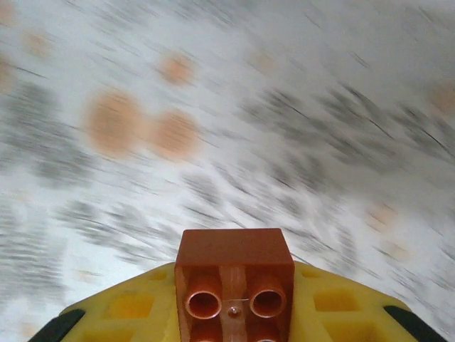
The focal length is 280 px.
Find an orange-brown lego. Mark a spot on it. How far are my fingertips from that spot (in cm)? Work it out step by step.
Where the fingertips would meet: pixel (233, 276), depth ≈ 9.3 cm
Orange-brown lego: pixel (234, 273), depth ≈ 7.2 cm
Forward = object depth - fingertip depth = 7.2 - 9.3 = -2.1 cm
Right of the fingertips ≈ 0.0 cm
Down from the fingertips ≈ -0.9 cm
Total distance = sqrt(forward^2 + right^2 + down^2) = sqrt((-2.1)^2 + 0.0^2 + (-0.9)^2) = 2.3 cm
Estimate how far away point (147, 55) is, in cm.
16.3
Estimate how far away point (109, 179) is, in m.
0.18
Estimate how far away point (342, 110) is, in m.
0.14
